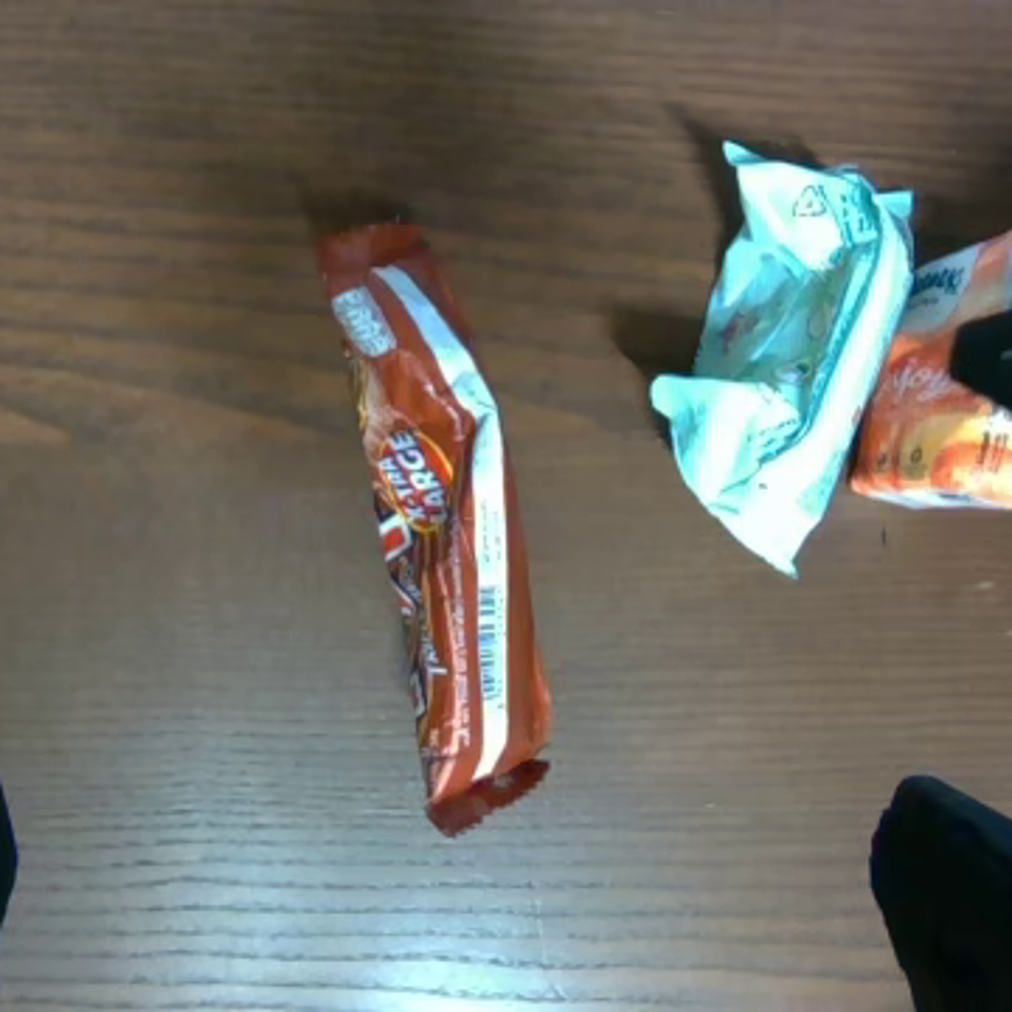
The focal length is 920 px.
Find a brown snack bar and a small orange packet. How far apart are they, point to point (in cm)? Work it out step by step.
Brown snack bar: pixel (434, 439), depth ~ 25.6 cm
Small orange packet: pixel (951, 451), depth ~ 24.8 cm
Offset in the image plane ~ 14.1 cm
Depth offset = 25.6 - 24.8 = 0.8 cm
Distance = sqrt(offset in the image plane**2 + depth offset**2) = sqrt(14.1**2 + 0.8**2) = 14.1 cm
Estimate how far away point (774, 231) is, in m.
0.26
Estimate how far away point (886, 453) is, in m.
0.27
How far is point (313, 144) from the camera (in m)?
0.28
